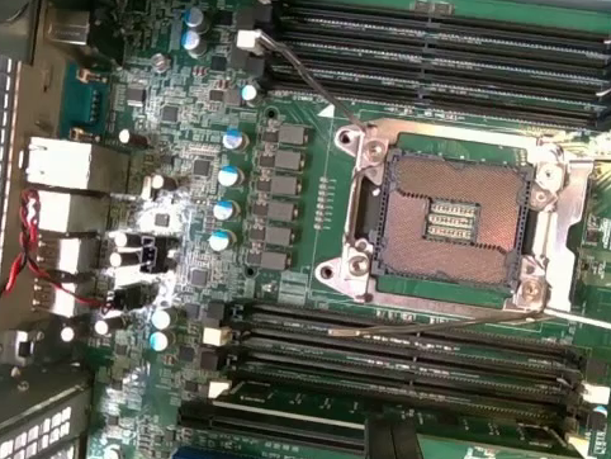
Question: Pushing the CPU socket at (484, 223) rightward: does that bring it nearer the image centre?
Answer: no

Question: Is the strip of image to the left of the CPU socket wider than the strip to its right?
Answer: yes

